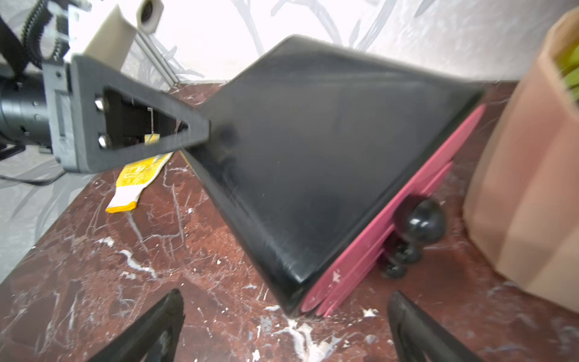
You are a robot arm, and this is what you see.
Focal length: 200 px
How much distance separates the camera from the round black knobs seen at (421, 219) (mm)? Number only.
121

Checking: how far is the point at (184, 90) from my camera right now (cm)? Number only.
65

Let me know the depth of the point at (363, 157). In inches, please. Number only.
5

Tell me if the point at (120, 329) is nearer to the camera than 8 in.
No.

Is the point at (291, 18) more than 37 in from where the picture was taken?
No.

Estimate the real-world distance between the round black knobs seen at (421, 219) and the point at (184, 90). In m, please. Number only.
0.73

